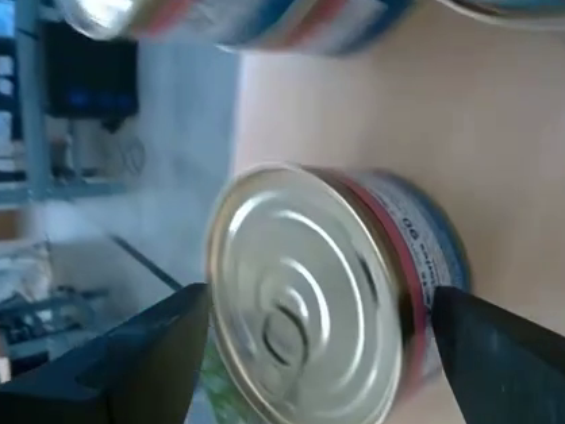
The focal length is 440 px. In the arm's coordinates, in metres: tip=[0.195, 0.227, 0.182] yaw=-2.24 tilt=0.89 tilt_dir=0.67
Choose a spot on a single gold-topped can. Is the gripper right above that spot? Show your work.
Single gold-topped can: at (307, 305)
Where the gripper would land: (345, 297)
Offset right in the image ≈ -0.013 m
Offset up in the image ≈ -0.006 m
Image right, in the arm's axes = (cos(yaw), sin(yaw)) = (cos(-2.24), sin(-2.24)) = (-0.620, -0.784)
Image up, in the arm's axes = (-sin(yaw), cos(yaw)) = (0.784, -0.620)
Move = offset right × image right + offset up × image up = -0.013 × (-0.620, -0.784) + (-0.006) × (0.784, -0.620) = (0.003, 0.014) m
New position = tip + move = (0.195, 0.227) + (0.003, 0.014) = (0.198, 0.241) m
Distance to move = √(0.003² + 0.014²) = 0.014 m
Lined up (within 0.02 m)? 0.014 < 0.02, so yes
